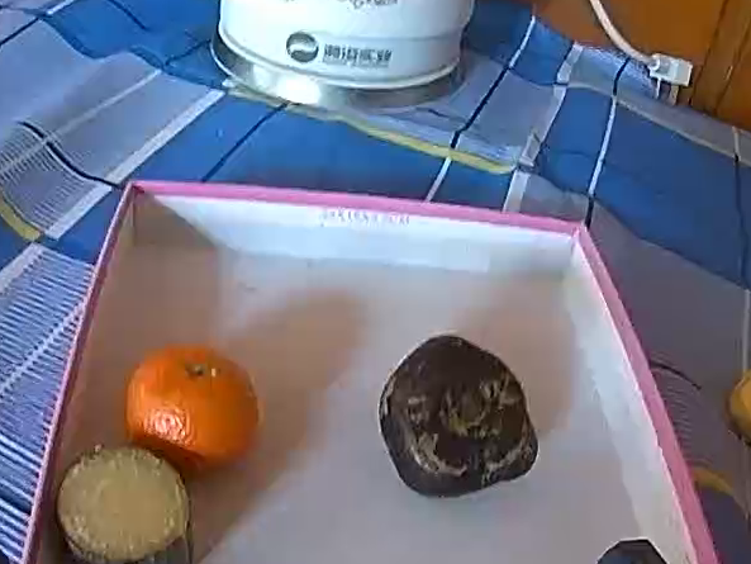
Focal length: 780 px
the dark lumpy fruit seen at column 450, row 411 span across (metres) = 0.045
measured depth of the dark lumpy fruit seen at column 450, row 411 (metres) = 0.231
